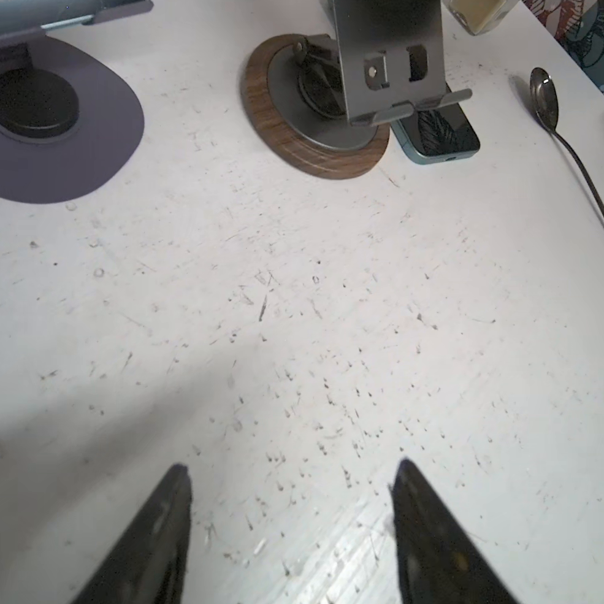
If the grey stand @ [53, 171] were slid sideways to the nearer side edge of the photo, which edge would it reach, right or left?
Left
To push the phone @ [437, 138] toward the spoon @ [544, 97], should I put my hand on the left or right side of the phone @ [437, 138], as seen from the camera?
Left
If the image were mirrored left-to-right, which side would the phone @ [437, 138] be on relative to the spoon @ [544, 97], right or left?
Right
